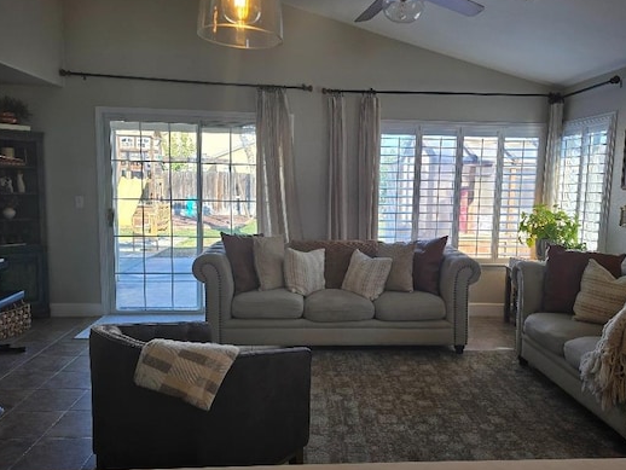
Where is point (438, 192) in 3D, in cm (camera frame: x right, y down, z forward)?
(134, -45, 534)

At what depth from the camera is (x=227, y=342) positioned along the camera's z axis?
13.9 ft

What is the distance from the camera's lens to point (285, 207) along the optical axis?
16.8 feet

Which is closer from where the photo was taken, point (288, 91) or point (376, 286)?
point (376, 286)

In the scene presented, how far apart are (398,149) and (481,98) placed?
3.36ft

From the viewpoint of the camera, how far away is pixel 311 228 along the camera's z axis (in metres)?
5.30

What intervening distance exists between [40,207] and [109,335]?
3.40 meters

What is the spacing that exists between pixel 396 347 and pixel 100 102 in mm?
3669

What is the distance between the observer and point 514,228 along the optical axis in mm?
5379

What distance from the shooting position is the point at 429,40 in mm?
4889

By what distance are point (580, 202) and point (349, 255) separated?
7.51 feet

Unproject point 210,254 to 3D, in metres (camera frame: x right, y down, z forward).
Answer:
(-0.84, 0.16, 4.23)

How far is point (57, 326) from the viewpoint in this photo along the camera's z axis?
16.2ft

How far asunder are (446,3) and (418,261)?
87.8 inches

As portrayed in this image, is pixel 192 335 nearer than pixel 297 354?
No

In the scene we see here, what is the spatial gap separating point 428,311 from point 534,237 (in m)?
1.54

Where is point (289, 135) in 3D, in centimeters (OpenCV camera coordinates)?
(-23, -99, 509)

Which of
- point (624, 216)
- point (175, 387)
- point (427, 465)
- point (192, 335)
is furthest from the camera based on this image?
point (624, 216)

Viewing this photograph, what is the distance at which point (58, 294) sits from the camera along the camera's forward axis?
5308 mm

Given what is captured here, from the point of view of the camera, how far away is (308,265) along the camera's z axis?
14.4 ft

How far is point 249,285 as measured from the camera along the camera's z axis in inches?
173

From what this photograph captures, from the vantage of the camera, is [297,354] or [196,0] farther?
[196,0]

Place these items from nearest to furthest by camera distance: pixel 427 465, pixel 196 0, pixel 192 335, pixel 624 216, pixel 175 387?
pixel 427 465 < pixel 175 387 < pixel 192 335 < pixel 624 216 < pixel 196 0
